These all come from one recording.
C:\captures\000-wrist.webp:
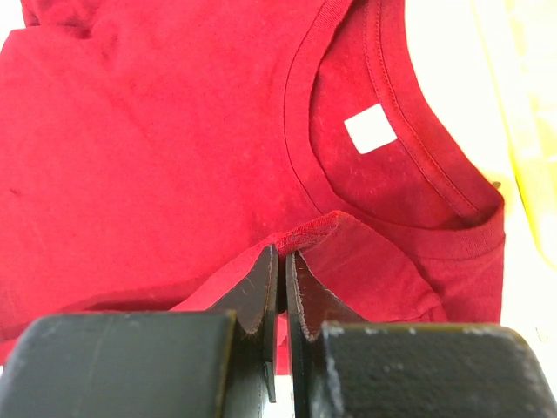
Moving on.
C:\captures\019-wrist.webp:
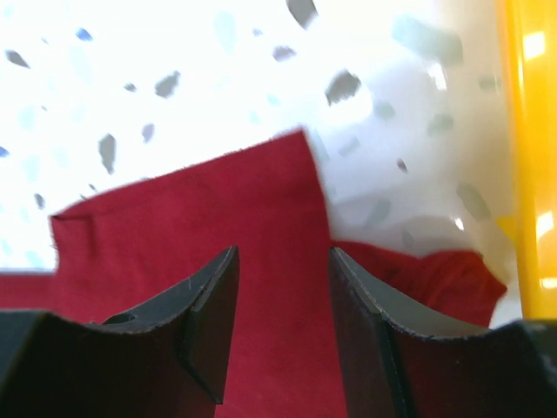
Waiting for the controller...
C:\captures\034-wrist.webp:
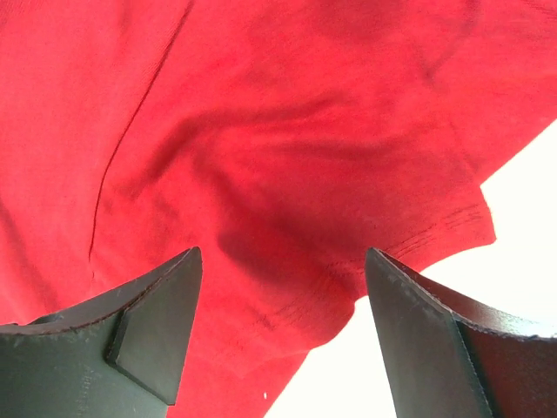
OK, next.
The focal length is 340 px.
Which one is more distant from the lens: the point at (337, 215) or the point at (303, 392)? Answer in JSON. {"result": "point at (303, 392)"}
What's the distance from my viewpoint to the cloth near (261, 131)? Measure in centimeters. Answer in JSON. {"result_cm": 15.7}
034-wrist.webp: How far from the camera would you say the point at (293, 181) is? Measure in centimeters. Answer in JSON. {"result_cm": 16.1}
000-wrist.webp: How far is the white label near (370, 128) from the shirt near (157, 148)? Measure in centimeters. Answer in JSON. {"result_cm": 18.5}
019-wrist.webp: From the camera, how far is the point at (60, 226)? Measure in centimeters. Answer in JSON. {"result_cm": 22.8}
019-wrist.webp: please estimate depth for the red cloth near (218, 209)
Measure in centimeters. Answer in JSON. {"result_cm": 18.9}
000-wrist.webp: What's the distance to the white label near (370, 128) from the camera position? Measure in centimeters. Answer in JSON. {"result_cm": 22.4}
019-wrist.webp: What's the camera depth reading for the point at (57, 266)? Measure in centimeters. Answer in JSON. {"result_cm": 24.1}
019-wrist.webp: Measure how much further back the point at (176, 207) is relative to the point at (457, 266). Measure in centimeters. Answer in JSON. {"result_cm": 4.7}
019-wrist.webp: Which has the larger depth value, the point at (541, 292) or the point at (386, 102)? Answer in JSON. {"result": "point at (386, 102)"}
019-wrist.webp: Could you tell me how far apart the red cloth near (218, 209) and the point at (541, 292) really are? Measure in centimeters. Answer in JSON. {"result_cm": 14.6}
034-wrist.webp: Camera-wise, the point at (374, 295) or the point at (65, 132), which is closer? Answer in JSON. {"result": "point at (374, 295)"}
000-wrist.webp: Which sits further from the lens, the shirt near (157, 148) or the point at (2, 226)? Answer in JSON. {"result": "point at (2, 226)"}
